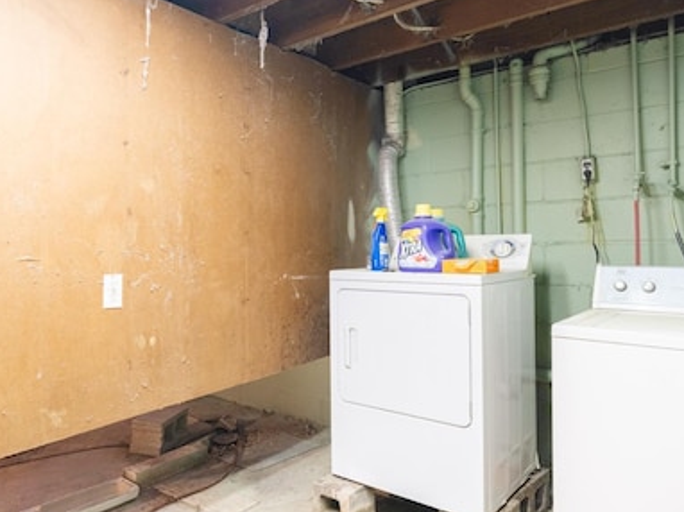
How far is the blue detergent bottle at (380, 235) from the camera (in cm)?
237.9
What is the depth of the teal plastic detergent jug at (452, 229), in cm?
238.7
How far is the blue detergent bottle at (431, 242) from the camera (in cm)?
215.8
